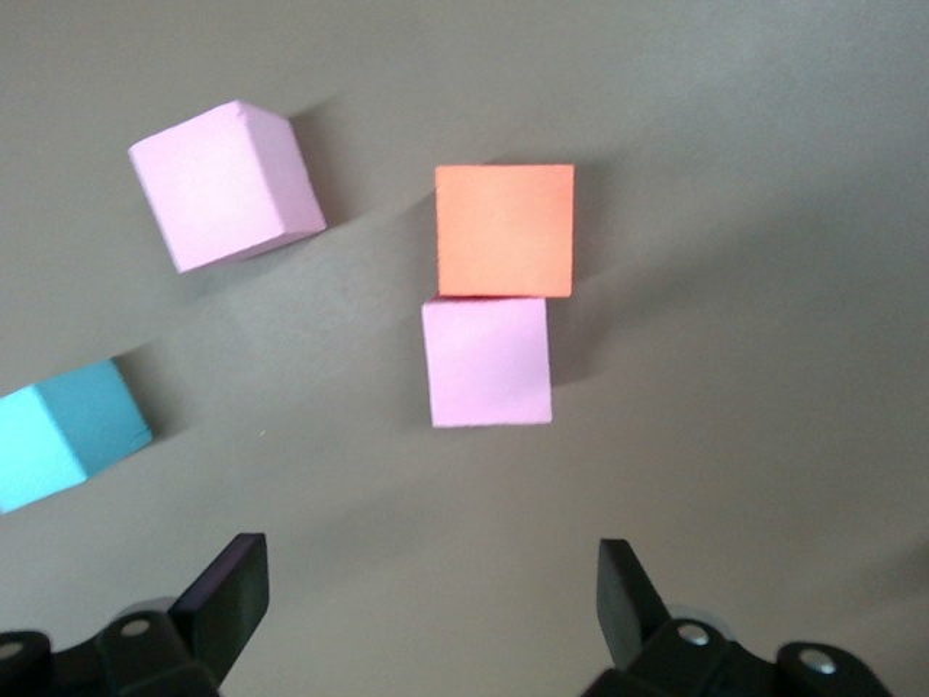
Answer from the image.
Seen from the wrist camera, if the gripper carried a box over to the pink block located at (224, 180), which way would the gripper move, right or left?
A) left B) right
A)
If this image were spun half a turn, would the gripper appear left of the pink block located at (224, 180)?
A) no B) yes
B)
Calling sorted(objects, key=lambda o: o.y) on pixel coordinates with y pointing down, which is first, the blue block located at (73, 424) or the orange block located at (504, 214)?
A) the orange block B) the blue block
A)
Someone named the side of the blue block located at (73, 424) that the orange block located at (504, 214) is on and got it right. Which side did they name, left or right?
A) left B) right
B)
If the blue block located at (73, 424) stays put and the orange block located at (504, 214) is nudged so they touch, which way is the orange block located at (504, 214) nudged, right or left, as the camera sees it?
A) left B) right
A)
